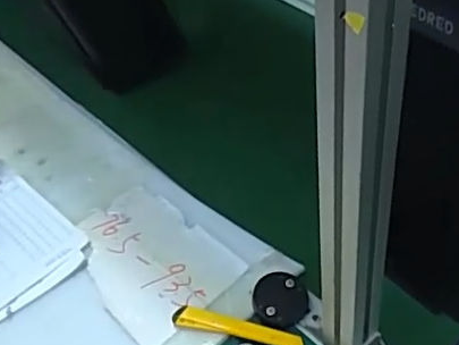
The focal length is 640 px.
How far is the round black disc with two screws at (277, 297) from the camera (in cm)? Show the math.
Endpoints: (280, 271), (280, 330)
Actual size: about 6.3 cm
Size in pixels = 330 - 271 = 59 px
Distance from the camera = focal length * actual size / size in pixels = 640 * 6.3 / 59 = 68.3 cm
